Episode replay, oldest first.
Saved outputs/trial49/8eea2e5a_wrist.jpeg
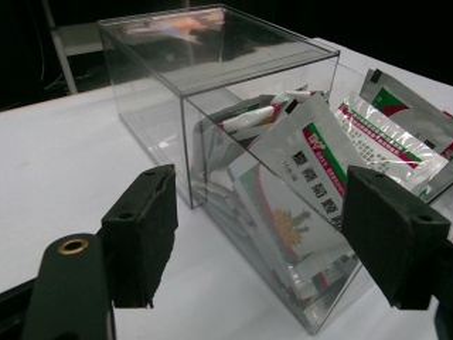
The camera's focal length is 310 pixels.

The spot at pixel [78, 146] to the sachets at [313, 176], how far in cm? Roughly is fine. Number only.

28

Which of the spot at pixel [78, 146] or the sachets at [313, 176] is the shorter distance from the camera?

sachets at [313, 176]

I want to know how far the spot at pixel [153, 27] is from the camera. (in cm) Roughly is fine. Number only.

31

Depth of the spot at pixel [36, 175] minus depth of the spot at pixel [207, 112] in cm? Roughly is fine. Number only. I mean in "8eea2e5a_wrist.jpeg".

9

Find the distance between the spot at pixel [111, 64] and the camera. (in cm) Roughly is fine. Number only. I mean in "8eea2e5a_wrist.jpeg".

32

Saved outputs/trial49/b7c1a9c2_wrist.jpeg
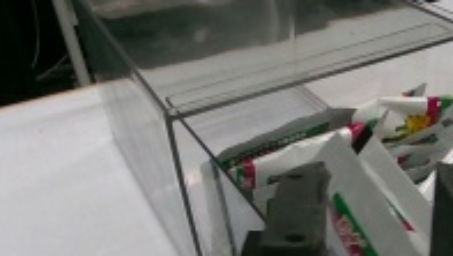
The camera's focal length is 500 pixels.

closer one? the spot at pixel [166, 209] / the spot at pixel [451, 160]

spot at pixel [451, 160]

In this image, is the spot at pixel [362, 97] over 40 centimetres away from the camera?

No.

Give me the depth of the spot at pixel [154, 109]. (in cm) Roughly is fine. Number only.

20

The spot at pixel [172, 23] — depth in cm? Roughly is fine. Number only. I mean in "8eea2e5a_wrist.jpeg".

32

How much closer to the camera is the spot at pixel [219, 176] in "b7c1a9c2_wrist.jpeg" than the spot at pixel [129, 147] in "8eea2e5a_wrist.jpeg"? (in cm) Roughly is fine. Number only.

17

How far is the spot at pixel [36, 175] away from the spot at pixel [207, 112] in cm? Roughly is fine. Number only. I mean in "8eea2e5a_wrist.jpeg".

20

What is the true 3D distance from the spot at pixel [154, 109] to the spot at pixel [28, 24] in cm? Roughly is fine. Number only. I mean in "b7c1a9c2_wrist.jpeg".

178

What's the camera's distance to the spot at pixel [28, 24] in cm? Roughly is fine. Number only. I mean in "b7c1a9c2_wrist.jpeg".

184

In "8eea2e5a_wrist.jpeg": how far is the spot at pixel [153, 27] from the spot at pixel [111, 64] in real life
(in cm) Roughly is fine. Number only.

6

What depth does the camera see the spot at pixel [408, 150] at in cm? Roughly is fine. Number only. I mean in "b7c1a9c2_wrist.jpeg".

20

